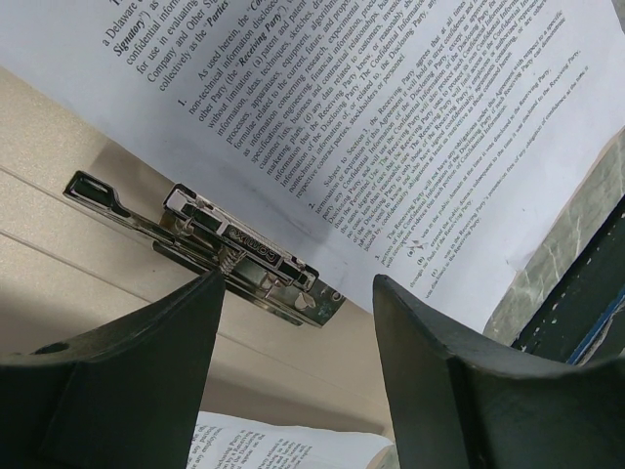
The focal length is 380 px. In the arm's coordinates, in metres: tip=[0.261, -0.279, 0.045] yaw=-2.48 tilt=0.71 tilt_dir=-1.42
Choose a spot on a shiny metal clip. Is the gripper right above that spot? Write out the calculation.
Shiny metal clip: at (233, 250)
Going straight down, the gripper lands at: (286, 272)
Offset right in the picture ≈ -0.021 m
Offset up in the picture ≈ 0.010 m
Picture right, in the arm's axes = (cos(yaw), sin(yaw)) = (cos(-2.48), sin(-2.48)) = (-0.789, -0.614)
Picture up, in the arm's axes = (-sin(yaw), cos(yaw)) = (0.614, -0.789)
Move = offset right * picture right + offset up * picture up = -0.021 * (-0.789, -0.614) + 0.010 * (0.614, -0.789) = (0.023, 0.005) m
Target = tip + move = (0.261, -0.279) + (0.023, 0.005) = (0.284, -0.274) m
Length of the move = sqrt(0.023^2 + 0.005^2) = 0.024 m
Lined up (within 0.02 m)? 0.024 >= 0.02, so no
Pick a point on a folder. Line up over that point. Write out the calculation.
Folder: at (59, 264)
Going straight down, the gripper lands at: (286, 272)
Offset right in the picture ≈ -0.086 m
Offset up in the picture ≈ 0.007 m
Picture right, in the arm's axes = (cos(yaw), sin(yaw)) = (cos(-2.48), sin(-2.48)) = (-0.789, -0.614)
Picture up, in the arm's axes = (-sin(yaw), cos(yaw)) = (0.614, -0.789)
Move = offset right * picture right + offset up * picture up = -0.086 * (-0.789, -0.614) + 0.007 * (0.614, -0.789) = (0.072, 0.047) m
Target = tip + move = (0.261, -0.279) + (0.072, 0.047) = (0.333, -0.232) m
Length of the move = sqrt(0.072^2 + 0.047^2) = 0.086 m
Lined up before moving (within 0.02 m)? 0.086 >= 0.02, so no
